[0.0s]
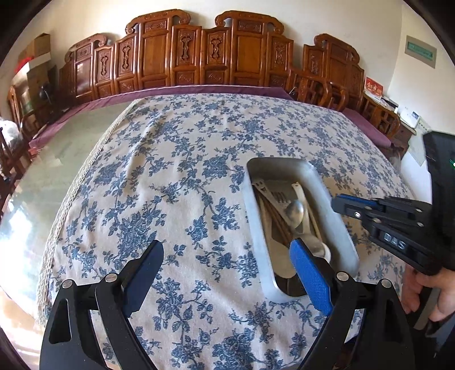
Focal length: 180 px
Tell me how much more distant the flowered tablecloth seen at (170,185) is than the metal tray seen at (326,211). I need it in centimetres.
5.6
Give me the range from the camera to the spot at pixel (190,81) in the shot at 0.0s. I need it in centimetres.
108.6
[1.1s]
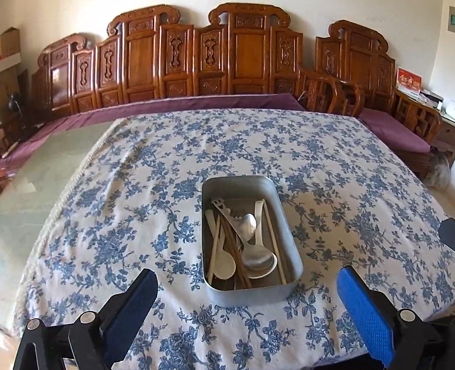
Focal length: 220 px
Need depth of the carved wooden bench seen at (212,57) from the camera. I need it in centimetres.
127.0
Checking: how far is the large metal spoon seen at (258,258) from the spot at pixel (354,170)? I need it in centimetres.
38.3
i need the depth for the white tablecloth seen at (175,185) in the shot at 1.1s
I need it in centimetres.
46.1
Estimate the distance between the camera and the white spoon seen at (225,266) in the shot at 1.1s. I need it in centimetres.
27.8
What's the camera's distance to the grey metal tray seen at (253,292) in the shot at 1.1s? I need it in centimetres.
23.2
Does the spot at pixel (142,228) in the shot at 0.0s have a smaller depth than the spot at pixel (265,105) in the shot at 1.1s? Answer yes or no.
Yes
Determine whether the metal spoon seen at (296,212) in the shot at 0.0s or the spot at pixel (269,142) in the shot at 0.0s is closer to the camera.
metal spoon seen at (296,212) in the shot at 0.0s
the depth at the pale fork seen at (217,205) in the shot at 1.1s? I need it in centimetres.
38.2
